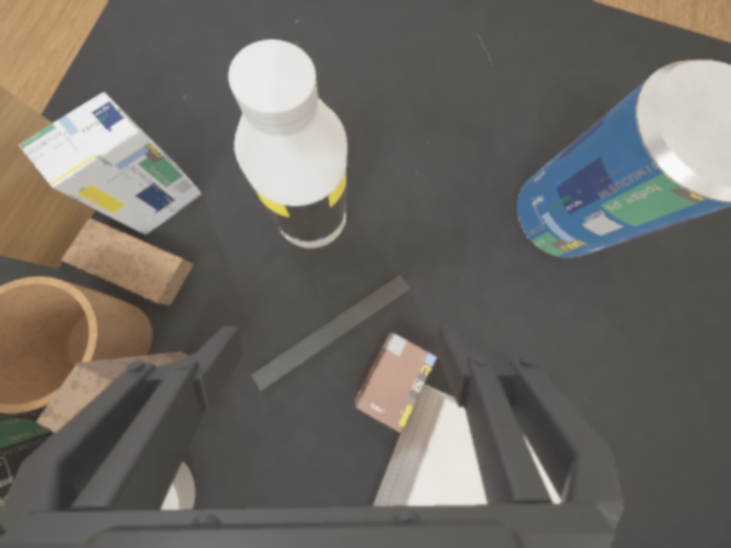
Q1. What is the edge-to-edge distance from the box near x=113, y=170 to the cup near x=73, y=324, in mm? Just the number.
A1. 43

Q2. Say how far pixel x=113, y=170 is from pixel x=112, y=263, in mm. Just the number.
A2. 66

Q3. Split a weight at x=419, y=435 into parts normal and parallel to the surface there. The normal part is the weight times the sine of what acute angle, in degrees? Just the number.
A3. 0

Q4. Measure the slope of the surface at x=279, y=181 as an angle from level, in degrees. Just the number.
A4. 62

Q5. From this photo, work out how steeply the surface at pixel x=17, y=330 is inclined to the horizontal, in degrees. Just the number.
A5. 83

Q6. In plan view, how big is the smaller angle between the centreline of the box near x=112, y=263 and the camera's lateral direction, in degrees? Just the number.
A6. 23

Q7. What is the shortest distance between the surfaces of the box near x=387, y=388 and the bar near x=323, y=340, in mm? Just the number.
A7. 18

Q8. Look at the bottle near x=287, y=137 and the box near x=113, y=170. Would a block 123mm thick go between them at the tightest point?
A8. No.

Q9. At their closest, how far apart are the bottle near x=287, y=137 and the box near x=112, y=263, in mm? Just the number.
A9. 65

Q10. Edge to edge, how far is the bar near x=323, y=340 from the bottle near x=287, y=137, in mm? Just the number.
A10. 50

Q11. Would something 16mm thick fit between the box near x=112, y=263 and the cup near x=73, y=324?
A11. No.

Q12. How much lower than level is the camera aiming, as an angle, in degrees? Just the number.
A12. 78

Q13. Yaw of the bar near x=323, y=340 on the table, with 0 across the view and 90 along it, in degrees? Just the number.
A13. 34

